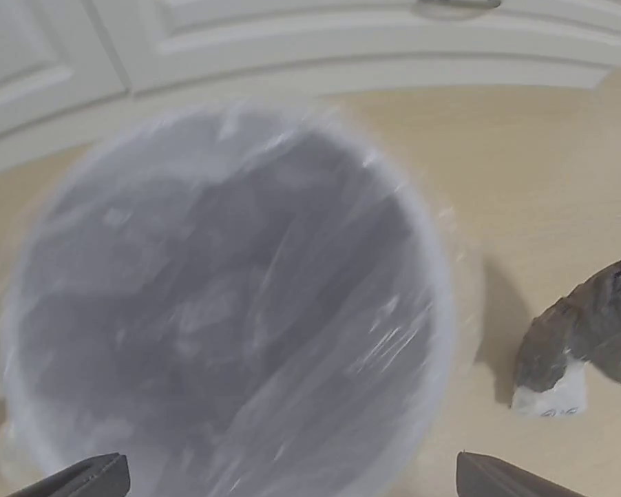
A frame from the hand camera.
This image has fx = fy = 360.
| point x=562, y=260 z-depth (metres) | 0.444 |
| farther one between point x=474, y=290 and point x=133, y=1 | point x=474, y=290 |
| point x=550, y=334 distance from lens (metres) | 0.311 |
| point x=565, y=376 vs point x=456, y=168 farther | point x=456, y=168 |
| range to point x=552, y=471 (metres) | 0.345 |
